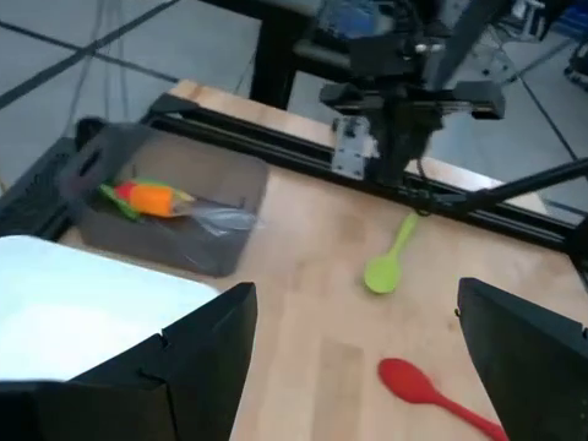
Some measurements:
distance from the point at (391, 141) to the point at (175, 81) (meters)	2.393
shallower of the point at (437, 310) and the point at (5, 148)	point at (437, 310)
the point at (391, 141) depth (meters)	0.399
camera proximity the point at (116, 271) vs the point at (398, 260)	point at (116, 271)
